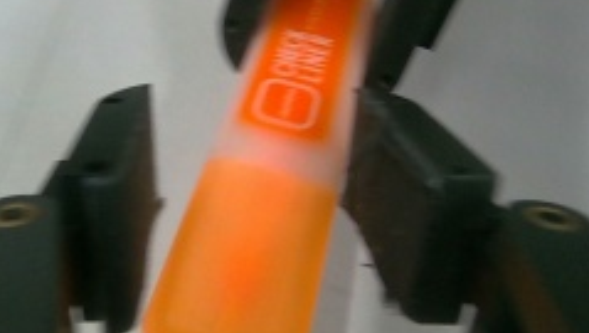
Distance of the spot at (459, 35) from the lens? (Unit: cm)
17.6 centimetres
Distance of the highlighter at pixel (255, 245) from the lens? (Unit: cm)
9.5 centimetres
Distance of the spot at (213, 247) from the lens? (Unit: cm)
9.4 centimetres
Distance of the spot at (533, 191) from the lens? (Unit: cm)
16.0 centimetres
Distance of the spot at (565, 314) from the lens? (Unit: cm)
6.5 centimetres
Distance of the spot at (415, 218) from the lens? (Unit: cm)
8.5 centimetres
